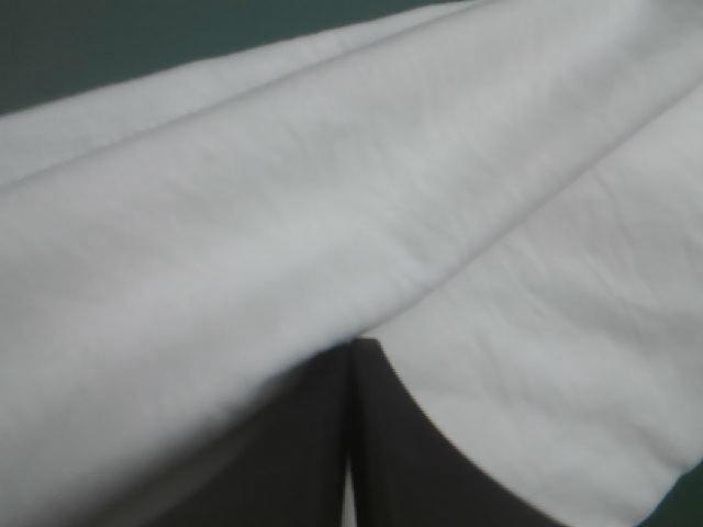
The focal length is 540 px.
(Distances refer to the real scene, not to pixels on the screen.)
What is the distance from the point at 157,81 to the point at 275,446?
0.08 m

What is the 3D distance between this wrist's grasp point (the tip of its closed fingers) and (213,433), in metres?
0.03

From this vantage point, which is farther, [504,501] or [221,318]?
[221,318]

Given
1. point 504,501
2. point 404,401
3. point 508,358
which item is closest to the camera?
point 504,501

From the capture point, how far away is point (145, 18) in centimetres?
12.1

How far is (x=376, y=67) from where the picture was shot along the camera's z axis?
0.470 ft

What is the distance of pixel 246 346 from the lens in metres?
0.11

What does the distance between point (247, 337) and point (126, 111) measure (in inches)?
2.13

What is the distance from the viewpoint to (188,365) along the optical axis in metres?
0.11

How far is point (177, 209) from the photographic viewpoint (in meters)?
0.11

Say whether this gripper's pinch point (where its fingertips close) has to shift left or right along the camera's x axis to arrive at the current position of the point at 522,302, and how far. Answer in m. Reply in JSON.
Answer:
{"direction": "right", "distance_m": 0.051}

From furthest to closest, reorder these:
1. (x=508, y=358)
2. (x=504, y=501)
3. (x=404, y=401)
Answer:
(x=508, y=358) > (x=404, y=401) > (x=504, y=501)

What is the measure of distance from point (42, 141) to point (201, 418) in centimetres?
6.3

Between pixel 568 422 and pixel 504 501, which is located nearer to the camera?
pixel 504 501

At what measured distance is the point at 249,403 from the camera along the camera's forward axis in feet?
0.37

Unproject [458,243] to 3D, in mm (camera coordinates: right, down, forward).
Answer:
(30, 2, 148)

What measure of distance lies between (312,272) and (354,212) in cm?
2.0

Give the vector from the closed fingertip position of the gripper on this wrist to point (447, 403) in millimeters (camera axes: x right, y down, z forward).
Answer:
(25, 13, 24)

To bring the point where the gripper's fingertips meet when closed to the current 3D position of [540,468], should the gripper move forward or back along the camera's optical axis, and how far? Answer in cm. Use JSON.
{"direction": "forward", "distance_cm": 3.4}

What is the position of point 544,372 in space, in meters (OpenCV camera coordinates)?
(0.057, 0.040, 0.159)

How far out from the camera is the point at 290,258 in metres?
0.12

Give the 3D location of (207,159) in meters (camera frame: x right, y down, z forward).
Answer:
(-0.030, -0.017, 0.117)

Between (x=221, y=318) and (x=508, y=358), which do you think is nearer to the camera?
(x=221, y=318)

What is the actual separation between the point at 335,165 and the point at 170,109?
1.56 inches

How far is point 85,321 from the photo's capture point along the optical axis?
0.10 m

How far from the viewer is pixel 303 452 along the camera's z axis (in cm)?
7.5

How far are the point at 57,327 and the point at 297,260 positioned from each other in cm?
4.8
